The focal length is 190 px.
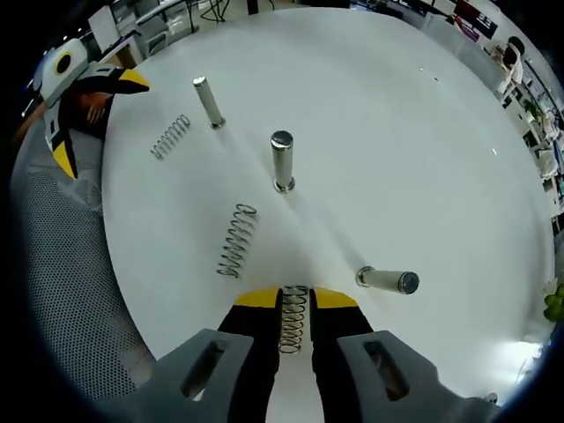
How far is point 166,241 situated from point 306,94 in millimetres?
201

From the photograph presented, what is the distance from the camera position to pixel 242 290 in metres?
0.121

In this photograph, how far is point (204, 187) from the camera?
0.145 meters

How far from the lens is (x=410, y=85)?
201mm

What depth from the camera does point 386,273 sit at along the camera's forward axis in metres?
0.092

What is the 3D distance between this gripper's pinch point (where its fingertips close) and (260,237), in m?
0.048

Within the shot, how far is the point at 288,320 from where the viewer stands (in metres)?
0.114

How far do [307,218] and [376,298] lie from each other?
0.272 feet

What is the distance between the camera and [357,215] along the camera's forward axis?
137 millimetres

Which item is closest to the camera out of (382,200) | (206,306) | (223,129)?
(206,306)

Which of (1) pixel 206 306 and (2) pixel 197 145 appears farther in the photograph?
(2) pixel 197 145

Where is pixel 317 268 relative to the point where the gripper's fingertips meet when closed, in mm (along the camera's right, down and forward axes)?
(16, -19, 1)

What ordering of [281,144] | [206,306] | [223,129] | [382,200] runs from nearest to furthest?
[281,144] → [206,306] → [382,200] → [223,129]

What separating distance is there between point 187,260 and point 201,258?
1.3 centimetres

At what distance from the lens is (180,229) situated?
134mm

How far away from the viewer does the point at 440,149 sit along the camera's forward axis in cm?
16.2

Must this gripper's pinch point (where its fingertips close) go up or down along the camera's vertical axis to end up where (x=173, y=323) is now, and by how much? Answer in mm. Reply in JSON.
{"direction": "down", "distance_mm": 35}

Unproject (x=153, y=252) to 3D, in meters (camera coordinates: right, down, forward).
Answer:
(-0.118, 0.039, 0.127)

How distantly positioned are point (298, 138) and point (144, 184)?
0.524 feet

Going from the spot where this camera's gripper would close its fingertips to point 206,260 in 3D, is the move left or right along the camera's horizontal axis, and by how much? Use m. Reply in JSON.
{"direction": "left", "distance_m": 0.066}

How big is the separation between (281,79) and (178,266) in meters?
0.226

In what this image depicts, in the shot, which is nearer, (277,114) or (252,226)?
(252,226)

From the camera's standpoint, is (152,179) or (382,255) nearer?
(382,255)

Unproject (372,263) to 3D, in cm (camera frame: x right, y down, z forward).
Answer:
(6.3, 4.2, 12.6)

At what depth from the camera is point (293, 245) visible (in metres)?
0.131

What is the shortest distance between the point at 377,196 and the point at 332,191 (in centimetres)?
3.9

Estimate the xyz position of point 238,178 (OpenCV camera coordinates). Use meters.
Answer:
(-0.041, -0.024, 0.147)
